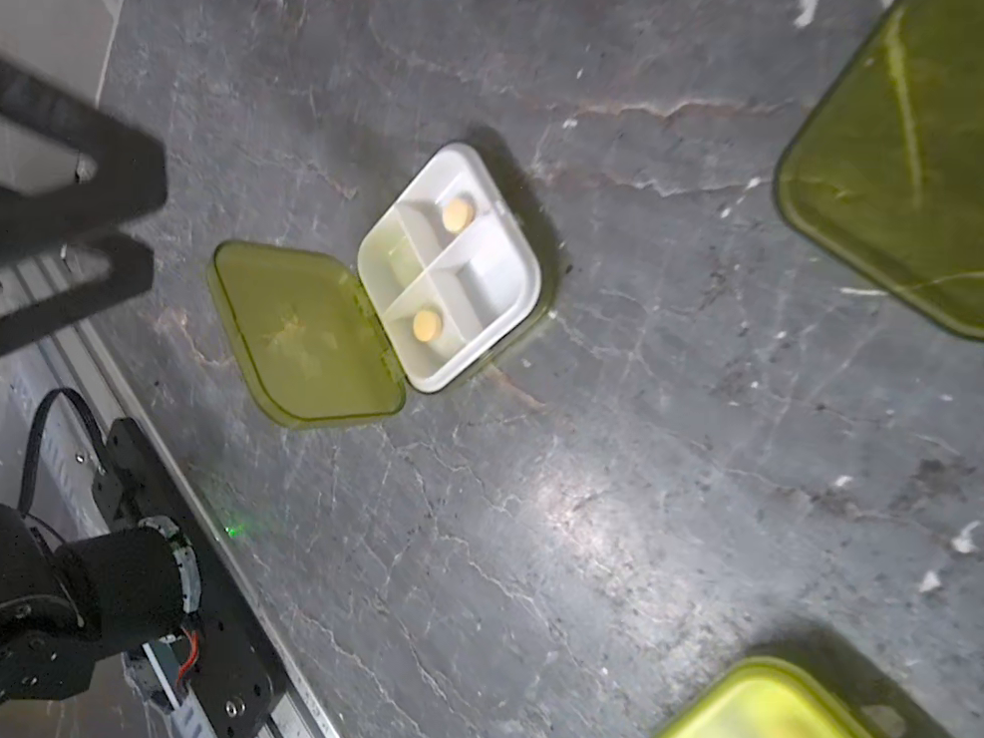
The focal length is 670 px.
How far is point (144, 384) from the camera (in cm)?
42.7
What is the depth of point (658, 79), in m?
0.209
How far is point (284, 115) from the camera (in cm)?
32.1
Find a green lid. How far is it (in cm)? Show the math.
Pixel: (317, 363)
Opposite edges: (269, 246), (342, 423)
Span in the image = sqrt((342 - 269)**2 + (423 - 246)**2) = 191 px
True span ~ 7.1 cm
Distance = focal length * true span / span in the image = 670 * 7.1 / 191 = 24.9 cm
